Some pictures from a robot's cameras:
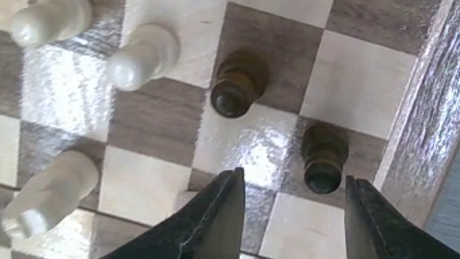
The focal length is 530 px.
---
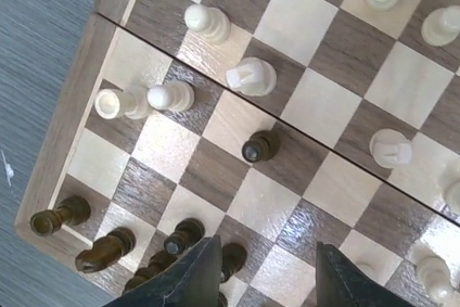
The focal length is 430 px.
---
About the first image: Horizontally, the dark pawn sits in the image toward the right.
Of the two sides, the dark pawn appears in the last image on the left.
